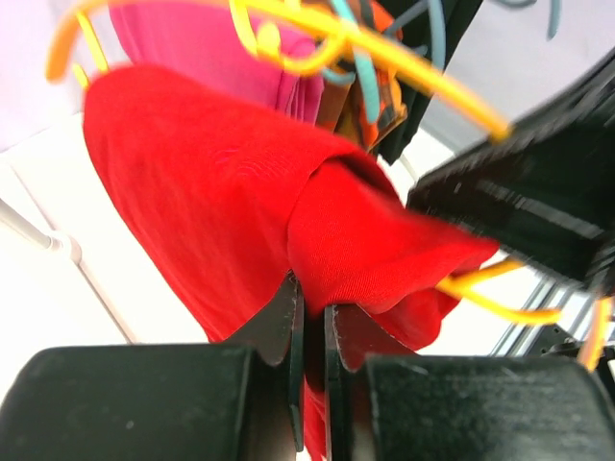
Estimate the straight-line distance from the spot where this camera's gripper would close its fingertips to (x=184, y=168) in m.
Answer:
0.074

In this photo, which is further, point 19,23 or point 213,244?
point 19,23

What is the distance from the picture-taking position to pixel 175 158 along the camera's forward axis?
0.547 feet

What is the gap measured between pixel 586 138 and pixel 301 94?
0.826ft

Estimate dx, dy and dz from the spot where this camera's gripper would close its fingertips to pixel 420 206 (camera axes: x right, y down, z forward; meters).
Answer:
(0.049, -0.030, 0.024)

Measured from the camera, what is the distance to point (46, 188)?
0.552 m

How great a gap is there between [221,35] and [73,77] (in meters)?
0.394

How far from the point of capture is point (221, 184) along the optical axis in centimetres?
14.5

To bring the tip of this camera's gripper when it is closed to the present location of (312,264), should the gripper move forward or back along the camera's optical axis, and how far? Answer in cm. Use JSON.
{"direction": "back", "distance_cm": 3.8}

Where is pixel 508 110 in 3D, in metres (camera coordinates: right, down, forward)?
(0.322, -0.197, 0.610)

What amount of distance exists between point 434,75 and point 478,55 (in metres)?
0.532

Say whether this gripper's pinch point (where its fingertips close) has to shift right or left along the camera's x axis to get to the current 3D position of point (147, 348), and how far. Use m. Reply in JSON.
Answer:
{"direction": "left", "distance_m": 0.016}

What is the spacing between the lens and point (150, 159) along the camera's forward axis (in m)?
0.178

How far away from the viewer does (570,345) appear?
0.396 meters

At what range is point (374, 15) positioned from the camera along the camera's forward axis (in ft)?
1.070

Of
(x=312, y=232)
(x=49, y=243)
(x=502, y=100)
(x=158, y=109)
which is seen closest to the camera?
(x=312, y=232)

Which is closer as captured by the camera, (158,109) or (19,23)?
(158,109)

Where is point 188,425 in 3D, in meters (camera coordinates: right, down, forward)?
(-0.010, 0.016, 0.030)

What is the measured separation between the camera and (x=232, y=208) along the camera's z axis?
0.144 metres

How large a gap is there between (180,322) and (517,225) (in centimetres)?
44.0

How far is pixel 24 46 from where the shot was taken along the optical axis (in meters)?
0.501

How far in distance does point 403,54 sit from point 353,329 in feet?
0.389

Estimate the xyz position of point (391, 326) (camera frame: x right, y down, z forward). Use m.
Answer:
(0.031, 0.037, 0.145)

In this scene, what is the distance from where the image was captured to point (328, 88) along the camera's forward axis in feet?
1.229

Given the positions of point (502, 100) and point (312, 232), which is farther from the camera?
point (502, 100)

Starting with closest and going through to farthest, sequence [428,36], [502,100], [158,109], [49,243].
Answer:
[158,109] → [428,36] → [49,243] → [502,100]

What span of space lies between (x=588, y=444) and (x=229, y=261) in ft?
0.458
